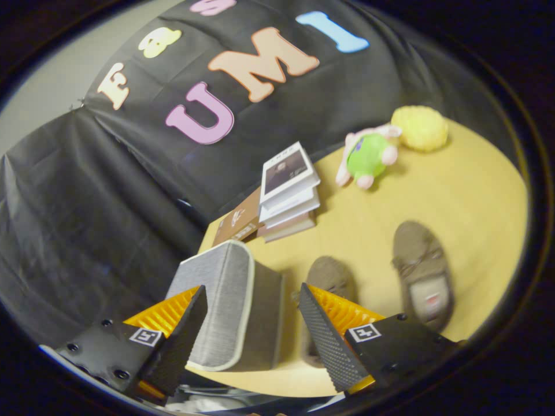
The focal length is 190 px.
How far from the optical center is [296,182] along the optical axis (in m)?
0.490

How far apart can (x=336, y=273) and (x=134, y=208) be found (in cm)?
99.8

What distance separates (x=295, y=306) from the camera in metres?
0.344

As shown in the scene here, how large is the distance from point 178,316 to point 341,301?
10.7cm

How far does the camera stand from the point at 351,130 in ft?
2.466

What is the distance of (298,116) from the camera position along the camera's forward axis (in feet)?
2.473

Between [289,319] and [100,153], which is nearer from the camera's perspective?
[289,319]

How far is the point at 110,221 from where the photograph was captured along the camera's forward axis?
2.134ft

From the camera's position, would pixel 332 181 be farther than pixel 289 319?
Yes

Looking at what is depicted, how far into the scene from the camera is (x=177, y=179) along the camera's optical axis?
99.0 cm

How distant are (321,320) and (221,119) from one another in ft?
3.096

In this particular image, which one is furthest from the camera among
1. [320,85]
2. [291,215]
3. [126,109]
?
[126,109]

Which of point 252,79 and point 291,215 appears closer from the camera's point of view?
point 291,215

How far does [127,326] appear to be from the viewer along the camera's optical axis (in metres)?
0.052

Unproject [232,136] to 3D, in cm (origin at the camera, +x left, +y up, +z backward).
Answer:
(21.3, 40.4, -85.2)

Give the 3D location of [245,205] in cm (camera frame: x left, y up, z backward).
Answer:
(11.5, 1.1, -68.9)

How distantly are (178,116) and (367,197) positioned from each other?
3.129ft

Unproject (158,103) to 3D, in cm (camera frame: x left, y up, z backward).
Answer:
(60.8, 66.1, -71.3)

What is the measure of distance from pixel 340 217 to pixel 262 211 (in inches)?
8.80

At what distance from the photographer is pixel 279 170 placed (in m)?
0.621

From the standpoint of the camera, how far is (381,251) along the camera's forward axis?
324mm

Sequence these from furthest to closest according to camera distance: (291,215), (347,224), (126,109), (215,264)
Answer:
1. (126,109)
2. (291,215)
3. (347,224)
4. (215,264)

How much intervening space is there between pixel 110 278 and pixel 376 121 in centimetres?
142.9
